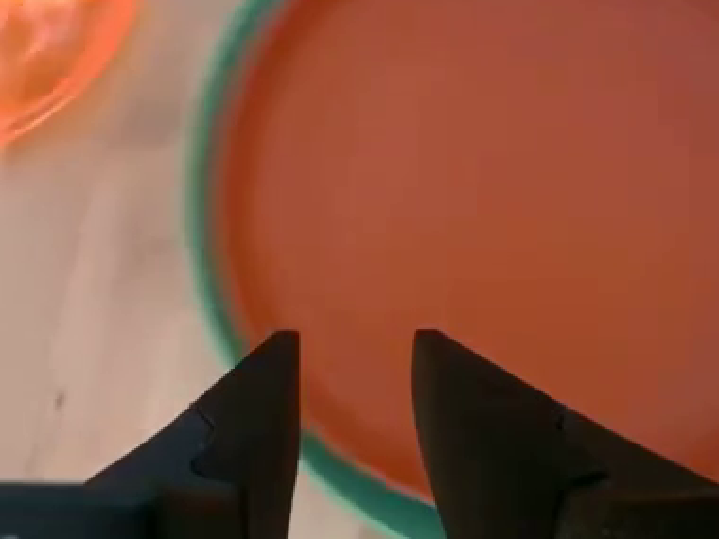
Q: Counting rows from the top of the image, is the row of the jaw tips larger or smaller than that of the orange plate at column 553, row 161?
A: larger
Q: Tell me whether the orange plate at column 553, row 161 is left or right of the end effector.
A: right
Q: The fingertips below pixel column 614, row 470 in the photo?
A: no
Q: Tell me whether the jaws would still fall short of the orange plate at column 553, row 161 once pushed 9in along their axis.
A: no
